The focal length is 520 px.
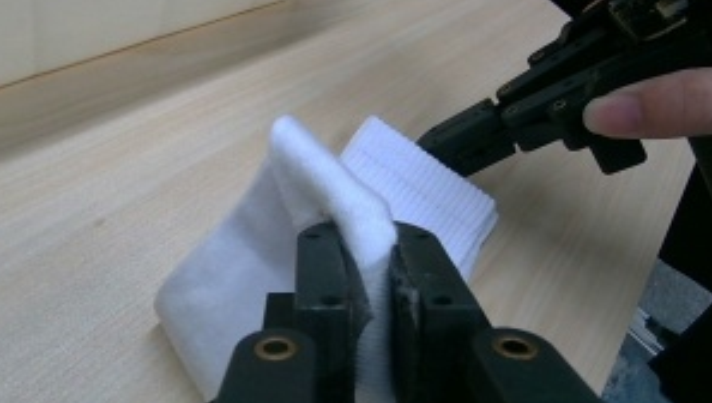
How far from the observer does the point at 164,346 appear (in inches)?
6.50

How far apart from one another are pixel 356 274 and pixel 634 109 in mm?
138

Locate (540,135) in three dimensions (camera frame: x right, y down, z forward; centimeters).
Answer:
(7.5, -2.7, 21.9)

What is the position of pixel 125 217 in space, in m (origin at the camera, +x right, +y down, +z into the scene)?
(-0.084, 0.006, 0.184)

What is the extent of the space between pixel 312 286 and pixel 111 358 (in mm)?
107

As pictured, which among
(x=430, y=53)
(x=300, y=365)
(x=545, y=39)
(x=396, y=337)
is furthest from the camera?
(x=545, y=39)

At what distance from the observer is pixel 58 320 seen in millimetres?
155

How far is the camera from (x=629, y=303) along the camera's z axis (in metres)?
0.28

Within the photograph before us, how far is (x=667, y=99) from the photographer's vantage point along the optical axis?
180mm

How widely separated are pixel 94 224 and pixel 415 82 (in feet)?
0.65

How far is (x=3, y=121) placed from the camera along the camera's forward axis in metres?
0.18

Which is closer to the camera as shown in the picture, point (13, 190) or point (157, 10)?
point (13, 190)

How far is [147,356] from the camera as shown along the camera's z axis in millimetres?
161

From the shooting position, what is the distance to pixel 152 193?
19.5 centimetres

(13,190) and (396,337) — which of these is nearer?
(396,337)

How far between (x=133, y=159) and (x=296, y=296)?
14.5 centimetres

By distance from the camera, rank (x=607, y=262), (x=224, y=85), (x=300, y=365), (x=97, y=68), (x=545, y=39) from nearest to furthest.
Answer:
(x=300, y=365), (x=97, y=68), (x=224, y=85), (x=607, y=262), (x=545, y=39)

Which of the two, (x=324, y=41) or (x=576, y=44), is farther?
(x=324, y=41)

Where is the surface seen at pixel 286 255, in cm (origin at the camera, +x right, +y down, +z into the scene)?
(-1.9, 1.5, 14.1)

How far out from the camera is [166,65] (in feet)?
0.77

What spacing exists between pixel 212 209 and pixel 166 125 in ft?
0.14

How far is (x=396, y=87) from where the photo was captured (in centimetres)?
30.0

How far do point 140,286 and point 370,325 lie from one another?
110mm
